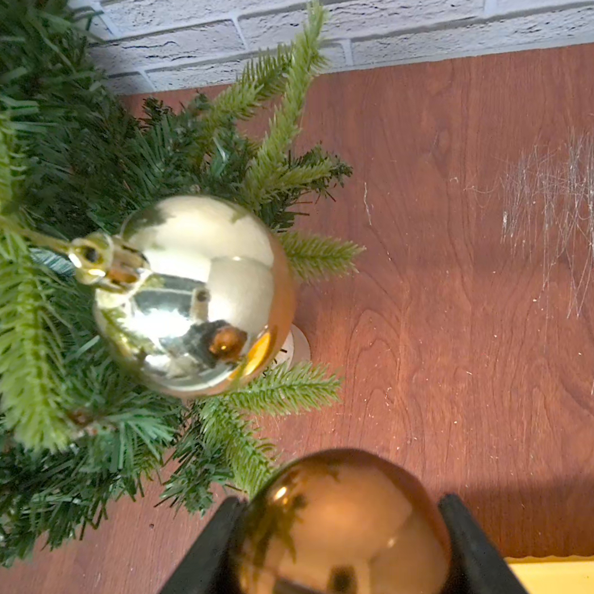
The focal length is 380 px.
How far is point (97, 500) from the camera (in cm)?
17.0
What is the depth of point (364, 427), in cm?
35.3
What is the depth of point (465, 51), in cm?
45.9
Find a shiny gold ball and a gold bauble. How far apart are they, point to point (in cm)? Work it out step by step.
Shiny gold ball: at (379, 538), depth ≈ 6.6 cm
Gold bauble: at (193, 296), depth ≈ 9.8 cm
Offset across the image ≈ 5.9 cm
Depth offset = 9.8 - 6.6 = 3.2 cm
Total distance = √(offset across the image² + depth offset²) = √(5.9² + 3.2²) = 6.7 cm
